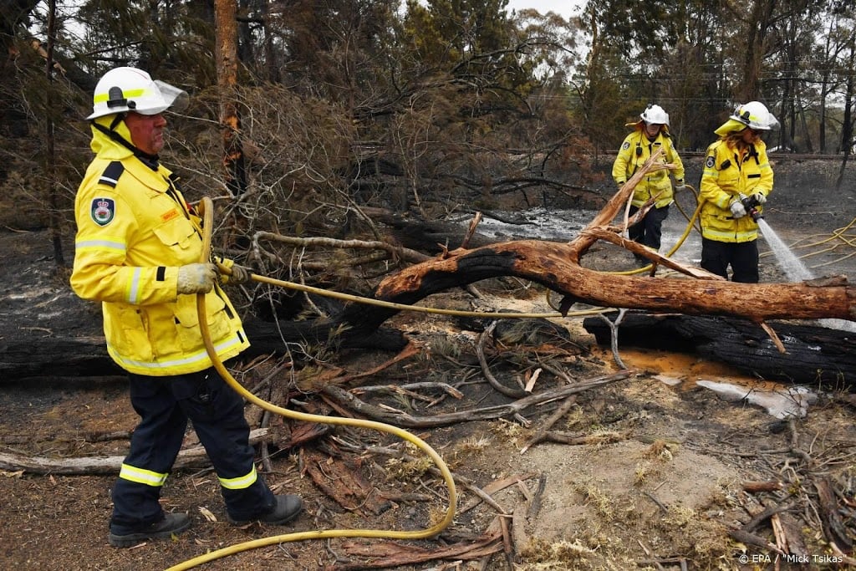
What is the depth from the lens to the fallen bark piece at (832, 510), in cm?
263.9
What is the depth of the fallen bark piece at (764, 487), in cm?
284.6
